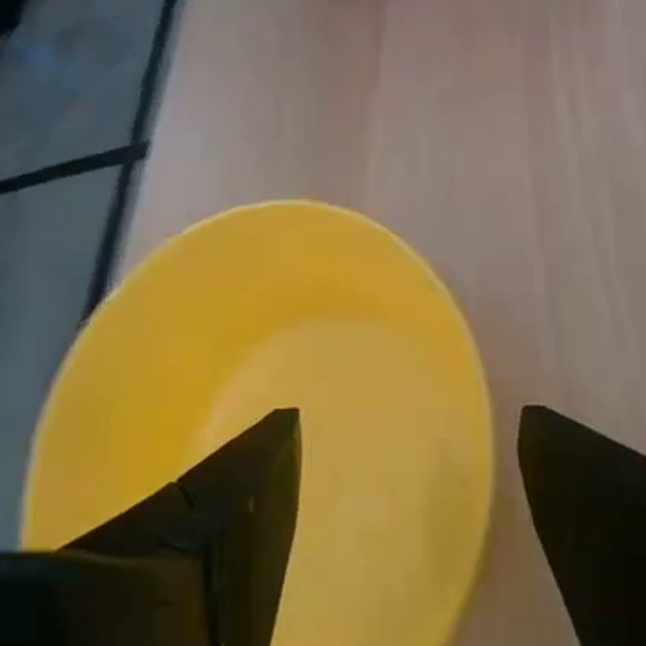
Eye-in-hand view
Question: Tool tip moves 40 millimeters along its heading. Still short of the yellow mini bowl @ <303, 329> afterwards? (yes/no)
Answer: Yes.

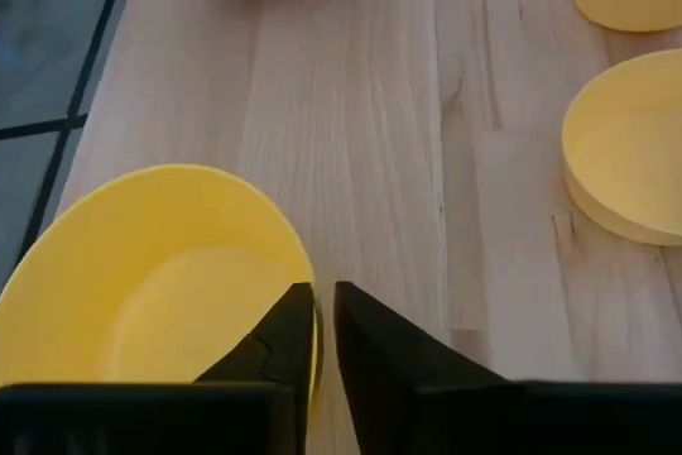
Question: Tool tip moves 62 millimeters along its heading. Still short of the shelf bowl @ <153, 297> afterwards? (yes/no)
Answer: No.

